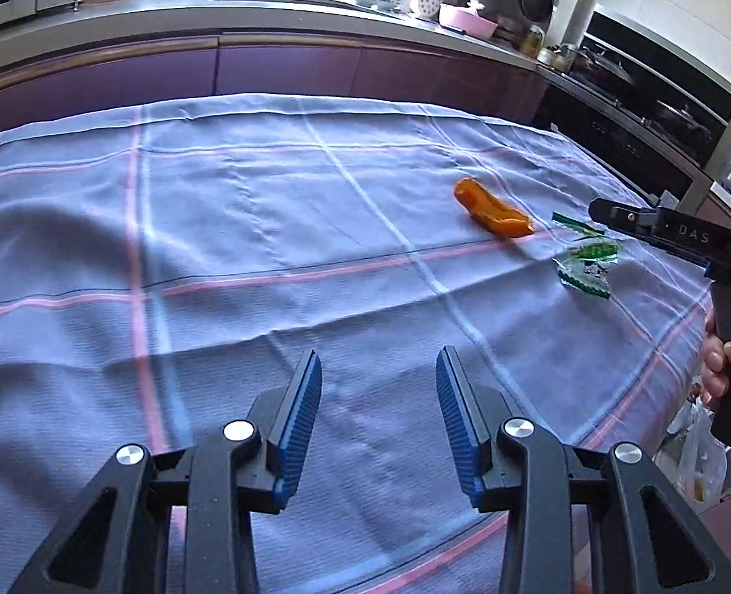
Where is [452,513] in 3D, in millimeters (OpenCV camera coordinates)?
(36, 93, 138)

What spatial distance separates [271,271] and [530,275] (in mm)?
187

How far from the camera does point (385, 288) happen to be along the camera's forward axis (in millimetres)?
219

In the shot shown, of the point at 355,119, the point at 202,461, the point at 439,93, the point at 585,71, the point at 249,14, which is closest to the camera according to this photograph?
the point at 202,461

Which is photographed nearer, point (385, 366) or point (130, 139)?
point (385, 366)

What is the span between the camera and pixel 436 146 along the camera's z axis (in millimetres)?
381

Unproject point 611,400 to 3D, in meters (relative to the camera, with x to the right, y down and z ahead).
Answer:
(0.158, 0.071, 0.200)

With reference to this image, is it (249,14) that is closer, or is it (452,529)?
(452,529)

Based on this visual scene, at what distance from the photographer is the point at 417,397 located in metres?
0.17

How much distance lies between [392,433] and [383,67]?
0.86 m

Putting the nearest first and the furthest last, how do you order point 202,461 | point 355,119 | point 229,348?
point 202,461
point 229,348
point 355,119

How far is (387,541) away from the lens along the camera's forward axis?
12.4cm

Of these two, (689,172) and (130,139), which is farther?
(689,172)

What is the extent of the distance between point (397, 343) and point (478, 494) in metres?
0.13

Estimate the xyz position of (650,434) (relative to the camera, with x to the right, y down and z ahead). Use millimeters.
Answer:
(191, 99, 189)

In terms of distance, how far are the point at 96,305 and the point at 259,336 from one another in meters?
0.09

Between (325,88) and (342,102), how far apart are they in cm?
39.3

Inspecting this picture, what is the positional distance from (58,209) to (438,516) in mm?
264

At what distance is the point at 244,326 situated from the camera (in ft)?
0.58

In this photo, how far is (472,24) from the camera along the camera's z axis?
111.9 cm

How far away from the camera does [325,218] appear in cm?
25.1

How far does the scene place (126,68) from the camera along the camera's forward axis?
40.7 centimetres

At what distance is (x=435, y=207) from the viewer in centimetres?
29.8
